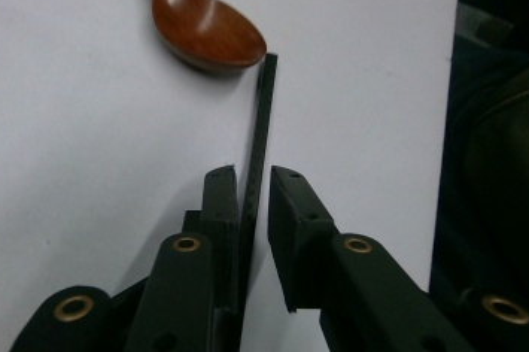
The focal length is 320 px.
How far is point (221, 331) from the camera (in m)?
0.086
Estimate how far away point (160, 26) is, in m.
0.145
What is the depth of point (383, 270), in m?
0.061
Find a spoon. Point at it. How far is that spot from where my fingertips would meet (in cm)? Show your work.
Where the fingertips would meet: pixel (251, 194), depth ≈ 11.4 cm
Spoon: pixel (210, 36), depth ≈ 14.8 cm
Forward = object depth - fingertip depth = 14.8 - 11.4 = 3.4 cm
Right of the fingertips ≈ -1.5 cm
Down from the fingertips ≈ -7.0 cm
Straight-line distance = sqrt(forward^2 + right^2 + down^2) = sqrt(3.4^2 + (-1.5)^2 + (-7.0)^2) = 7.9 cm
